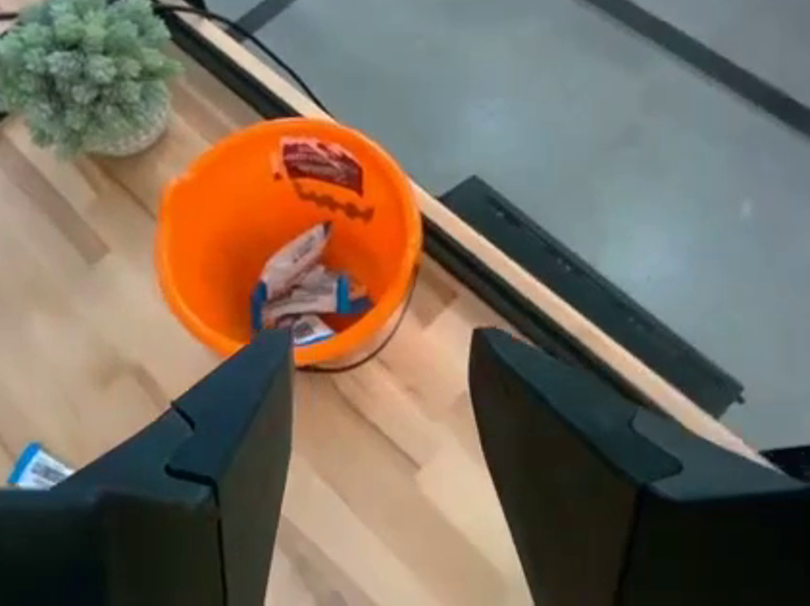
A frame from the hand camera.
How far do the fingertips need to slide left or right to match up with the orange bucket at pixel (247, 201)? Reply in plain English.

Measured left/right from the fingertips, the orange bucket at pixel (247, 201) sits 8.0cm left.

What is the projected distance from the fingertips to the orange bucket at pixel (247, 201) along the approach direction? Reply in plain English.

In the pointing direction, the distance still to close between the jaws and the orange bucket at pixel (247, 201) is 35.7cm.

